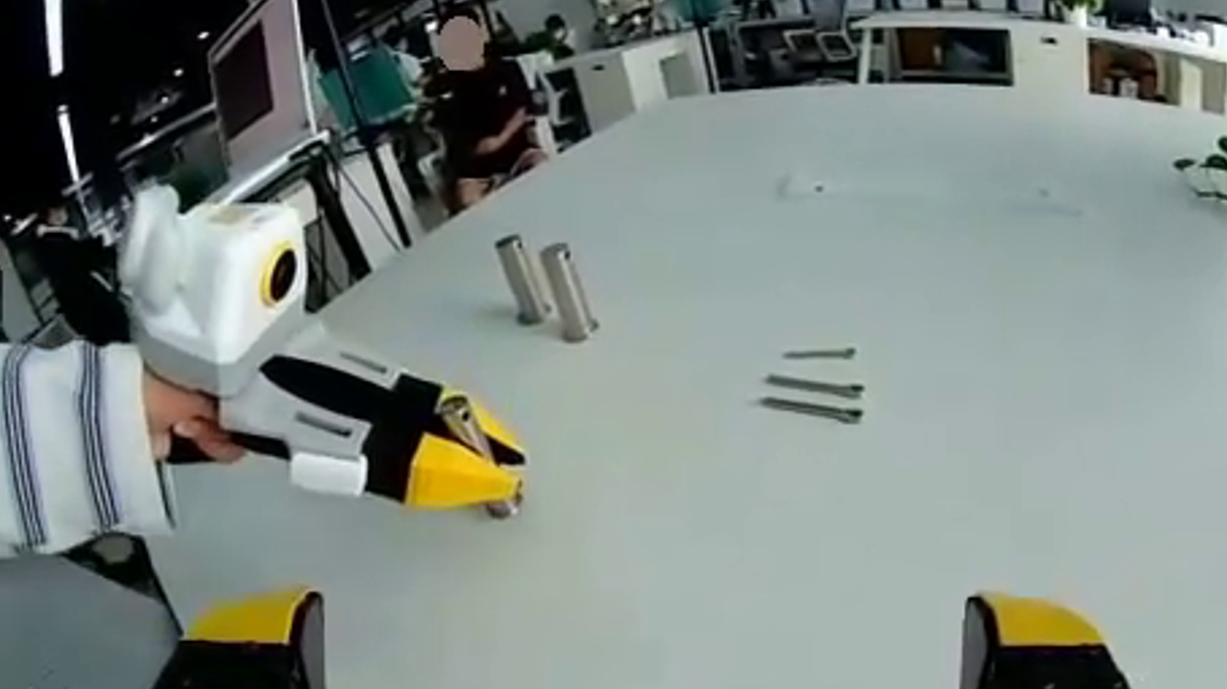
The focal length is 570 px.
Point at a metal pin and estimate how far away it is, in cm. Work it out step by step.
Position in the image: (558, 258)
Edges: (555, 243), (582, 339)
Span in pixels = √((582 - 555)² + (339 - 243)²) = 100 px
True span ≈ 6.7 cm
Distance from the camera = focal length · true span / span in pixels = 570 · 6.7 / 100 = 38.2 cm
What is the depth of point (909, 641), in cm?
16.0
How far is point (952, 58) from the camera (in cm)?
354.5
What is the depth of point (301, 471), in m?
0.20
